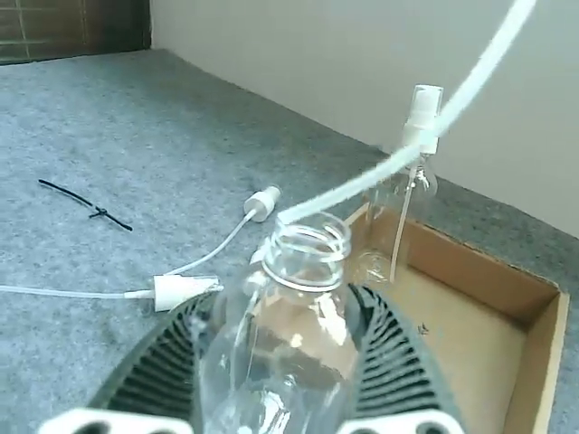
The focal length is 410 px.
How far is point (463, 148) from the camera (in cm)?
45.0
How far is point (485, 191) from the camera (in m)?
0.453
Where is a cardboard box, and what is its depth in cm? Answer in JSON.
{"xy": [493, 316], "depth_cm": 30.4}
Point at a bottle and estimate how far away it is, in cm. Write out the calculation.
Position in the image: (276, 372)
Edges: (210, 323), (361, 323)
Size in the image = 361 - 210 = 151 px
True size ≈ 3.9 cm
Depth = focal length × true size / size in the image = 410 × 3.9 / 151 = 10.6 cm
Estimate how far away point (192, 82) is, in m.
0.608
